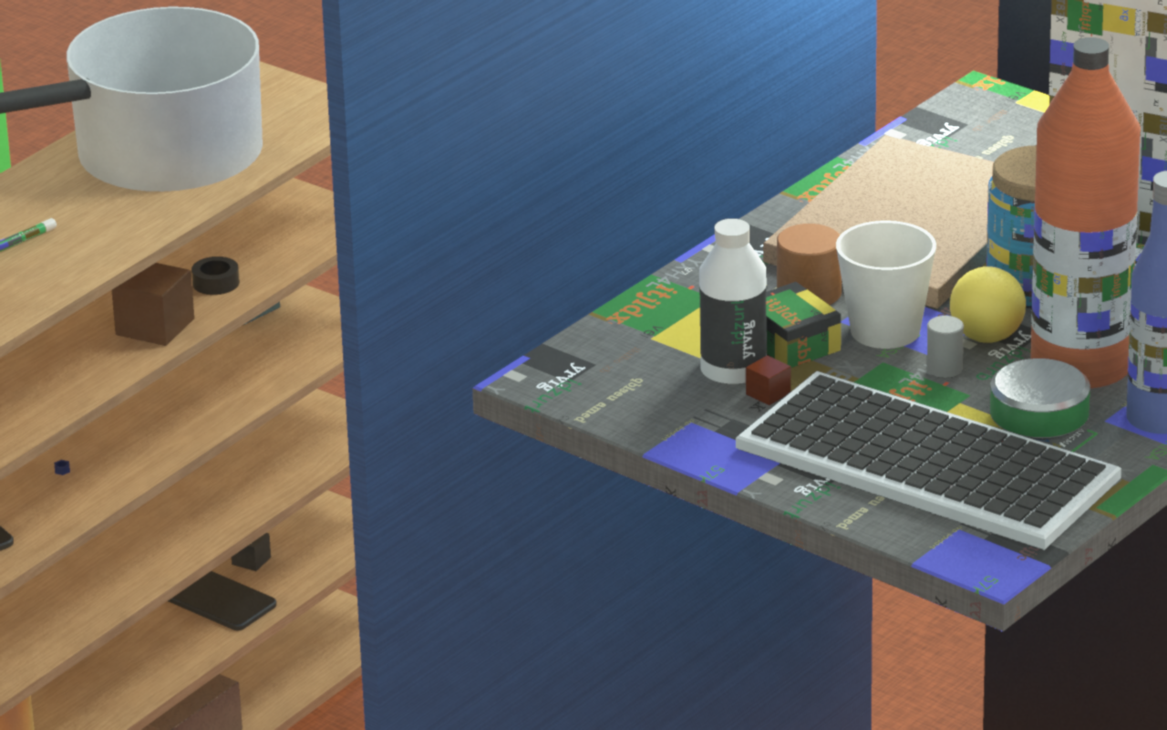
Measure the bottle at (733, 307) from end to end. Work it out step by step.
Actual span ≈ 14.8 cm
Opposite edges: (733, 219), (733, 383)
Apparent span = 383 - 219 = 164 px
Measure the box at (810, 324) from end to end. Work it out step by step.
Actual span ≈ 6.5 cm
Opposite edges: (766, 325), (839, 324)
Apparent span = √((839 - 766)² + (325 - 324)²) = 73 px
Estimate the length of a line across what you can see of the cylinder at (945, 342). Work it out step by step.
Actual span ≈ 5.3 cm
Opposite edges: (945, 316), (945, 377)
Apparent span = 377 - 316 = 61 px
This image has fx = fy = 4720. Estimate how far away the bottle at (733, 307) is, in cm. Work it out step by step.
Depth = focal length × actual span / apparent span = 4720 × 14.8 / 164 = 426.0 cm
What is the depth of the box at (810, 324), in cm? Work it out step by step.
Depth = focal length × actual span / apparent span = 4720 × 6.5 / 73 = 420.3 cm
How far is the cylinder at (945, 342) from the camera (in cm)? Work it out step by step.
Depth = focal length × actual span / apparent span = 4720 × 5.3 / 61 = 410.1 cm
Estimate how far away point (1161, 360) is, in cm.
399.8
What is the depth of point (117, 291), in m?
4.87
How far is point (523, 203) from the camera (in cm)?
432.4
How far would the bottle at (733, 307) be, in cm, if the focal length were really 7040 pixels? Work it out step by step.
Depth = focal length × actual span / apparent span = 7040 × 14.8 / 164 = 635.3 cm
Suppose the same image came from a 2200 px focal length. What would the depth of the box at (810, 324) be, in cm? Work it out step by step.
Depth = focal length × actual span / apparent span = 2200 × 6.5 / 73 = 195.9 cm
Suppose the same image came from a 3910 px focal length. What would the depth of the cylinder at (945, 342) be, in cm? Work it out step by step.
Depth = focal length × actual span / apparent span = 3910 × 5.3 / 61 = 339.7 cm
